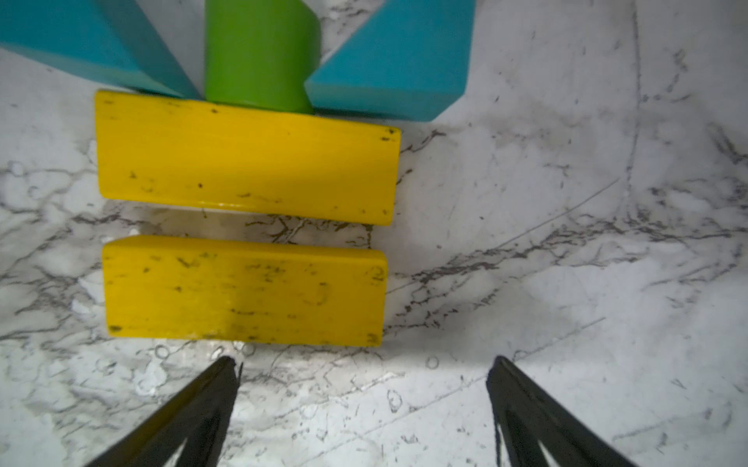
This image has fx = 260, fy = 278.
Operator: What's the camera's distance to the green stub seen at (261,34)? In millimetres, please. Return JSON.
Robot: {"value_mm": 73}
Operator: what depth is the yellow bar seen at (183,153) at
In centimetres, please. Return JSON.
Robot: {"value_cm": 7.7}
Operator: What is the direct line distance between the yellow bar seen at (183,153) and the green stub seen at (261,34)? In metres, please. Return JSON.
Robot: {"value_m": 0.039}
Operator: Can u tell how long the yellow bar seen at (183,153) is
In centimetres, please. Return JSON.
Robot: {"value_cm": 8.8}
